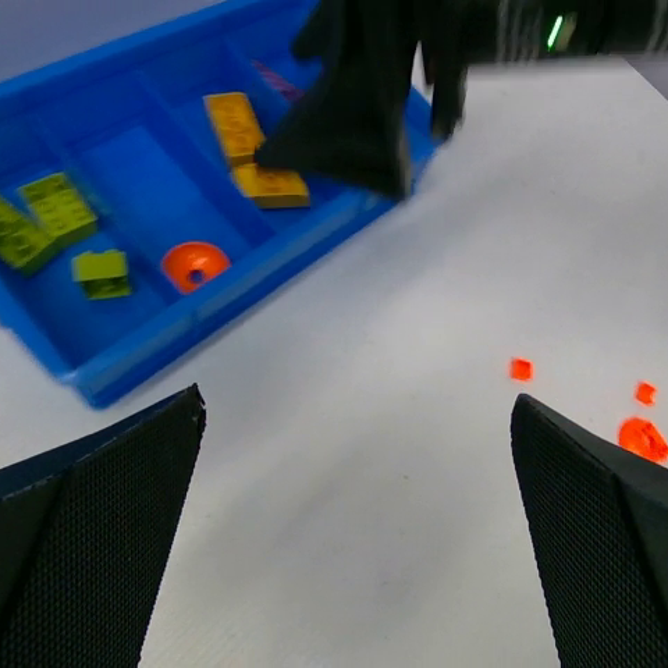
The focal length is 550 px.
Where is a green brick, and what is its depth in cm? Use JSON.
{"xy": [66, 216], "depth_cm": 39.2}
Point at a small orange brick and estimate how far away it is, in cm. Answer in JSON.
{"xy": [521, 368], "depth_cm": 48.0}
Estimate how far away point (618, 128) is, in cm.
64.3
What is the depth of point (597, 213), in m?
0.58
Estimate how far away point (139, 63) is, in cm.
40.4
